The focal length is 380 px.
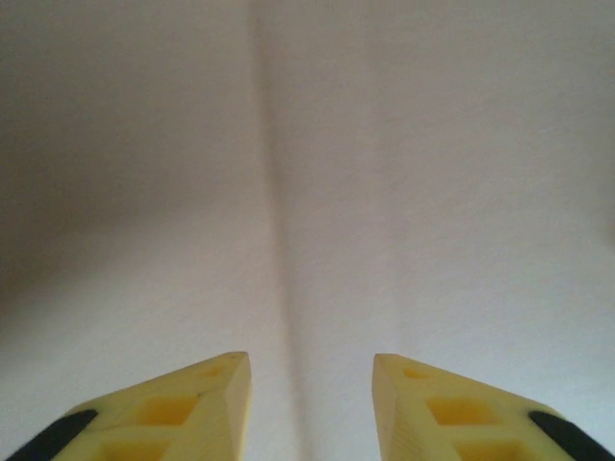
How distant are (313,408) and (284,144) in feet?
0.413

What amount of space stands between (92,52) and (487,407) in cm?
14.5

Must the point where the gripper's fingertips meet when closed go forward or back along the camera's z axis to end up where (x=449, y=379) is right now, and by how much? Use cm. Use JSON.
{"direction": "back", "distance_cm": 1.8}

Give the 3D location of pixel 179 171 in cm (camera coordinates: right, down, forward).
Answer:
(-4.7, -2.3, 14.0)

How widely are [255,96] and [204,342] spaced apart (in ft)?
0.338

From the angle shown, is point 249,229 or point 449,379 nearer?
point 449,379

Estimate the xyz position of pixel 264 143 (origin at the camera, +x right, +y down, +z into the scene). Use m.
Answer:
(-0.018, -0.039, 0.165)

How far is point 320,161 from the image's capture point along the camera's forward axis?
18.7cm

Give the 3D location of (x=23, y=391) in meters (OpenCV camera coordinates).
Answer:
(-0.081, 0.045, 0.108)

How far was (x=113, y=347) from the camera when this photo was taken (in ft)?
0.406

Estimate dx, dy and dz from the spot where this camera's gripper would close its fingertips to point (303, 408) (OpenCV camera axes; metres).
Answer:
(-0.003, 0.048, 0.084)

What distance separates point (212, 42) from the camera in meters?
0.149

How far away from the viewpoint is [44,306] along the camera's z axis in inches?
4.39

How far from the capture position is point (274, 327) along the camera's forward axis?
16.7 centimetres

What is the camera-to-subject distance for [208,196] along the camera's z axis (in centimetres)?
14.7

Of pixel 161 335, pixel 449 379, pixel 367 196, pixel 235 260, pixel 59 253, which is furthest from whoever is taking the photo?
pixel 367 196

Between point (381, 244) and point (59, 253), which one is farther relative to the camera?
point (381, 244)

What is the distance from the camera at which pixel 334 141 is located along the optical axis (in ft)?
0.623

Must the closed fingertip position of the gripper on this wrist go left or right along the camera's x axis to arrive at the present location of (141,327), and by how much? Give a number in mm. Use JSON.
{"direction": "left", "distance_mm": 58}

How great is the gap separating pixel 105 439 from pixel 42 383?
0.072 metres

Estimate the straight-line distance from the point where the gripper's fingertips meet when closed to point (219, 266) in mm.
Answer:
70

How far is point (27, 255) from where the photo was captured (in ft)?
0.357

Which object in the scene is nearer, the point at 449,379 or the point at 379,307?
the point at 449,379

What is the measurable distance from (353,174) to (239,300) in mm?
86

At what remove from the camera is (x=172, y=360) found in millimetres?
137

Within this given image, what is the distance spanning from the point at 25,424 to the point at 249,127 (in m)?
0.126

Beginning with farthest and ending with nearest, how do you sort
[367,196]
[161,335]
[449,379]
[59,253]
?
[367,196]
[161,335]
[59,253]
[449,379]
